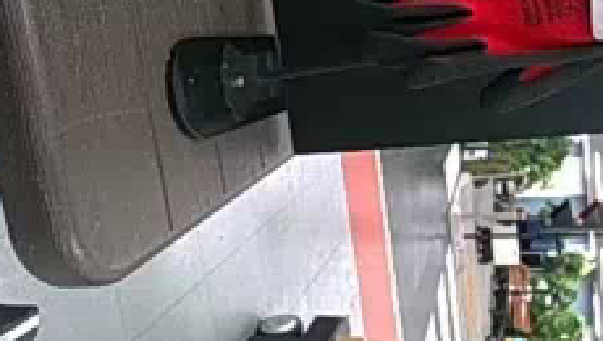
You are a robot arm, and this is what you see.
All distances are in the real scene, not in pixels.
Going straight from point (454, 326) to point (132, 260) covers 391.5 cm.
Judging by eye, point (585, 274) is 400.8 cm from the camera.
Between point (58, 310) and point (132, 260), the one more in the foreground is point (132, 260).
Between point (444, 24) and point (454, 326), the more distant from the lens is point (454, 326).
Of the two, point (239, 156) and point (166, 287), the farther is point (166, 287).
